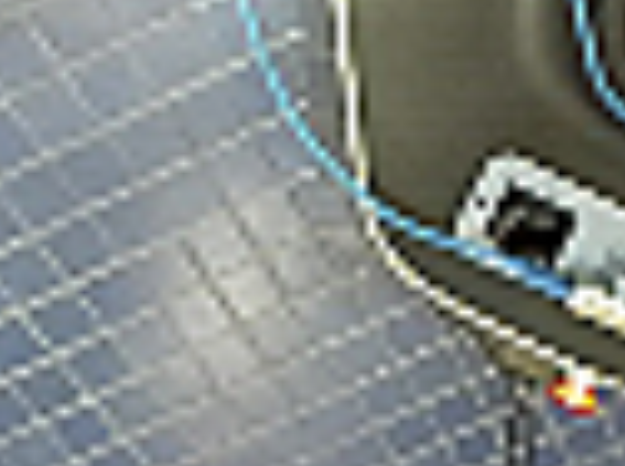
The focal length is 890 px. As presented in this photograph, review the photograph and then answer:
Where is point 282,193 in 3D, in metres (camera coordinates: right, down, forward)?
(-0.023, -0.033, 0.793)

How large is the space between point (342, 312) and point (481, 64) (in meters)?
0.46

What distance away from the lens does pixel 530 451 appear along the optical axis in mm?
916

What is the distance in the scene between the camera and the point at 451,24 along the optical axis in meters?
0.40

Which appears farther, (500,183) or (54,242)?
(54,242)

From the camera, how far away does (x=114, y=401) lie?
0.88 metres

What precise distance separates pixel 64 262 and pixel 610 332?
531 millimetres

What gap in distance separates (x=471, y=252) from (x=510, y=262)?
22 millimetres

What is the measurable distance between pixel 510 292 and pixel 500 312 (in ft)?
0.04

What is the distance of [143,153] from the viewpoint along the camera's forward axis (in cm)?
78.3

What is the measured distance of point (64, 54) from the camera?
75.5 cm

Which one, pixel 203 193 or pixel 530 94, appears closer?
pixel 530 94

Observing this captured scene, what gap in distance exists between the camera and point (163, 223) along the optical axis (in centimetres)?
80.7

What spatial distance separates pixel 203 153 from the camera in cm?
78.2

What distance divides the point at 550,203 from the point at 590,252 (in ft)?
0.11

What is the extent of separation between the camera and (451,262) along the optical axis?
42.6 cm

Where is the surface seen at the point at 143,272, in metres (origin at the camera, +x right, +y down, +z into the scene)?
(-0.144, 0.037, 0.826)

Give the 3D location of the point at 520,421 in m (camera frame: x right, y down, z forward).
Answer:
(0.212, 0.193, 0.881)

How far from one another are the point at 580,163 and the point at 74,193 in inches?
19.68

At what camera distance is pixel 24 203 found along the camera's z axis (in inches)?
31.62

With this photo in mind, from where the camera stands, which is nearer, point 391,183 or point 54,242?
point 391,183
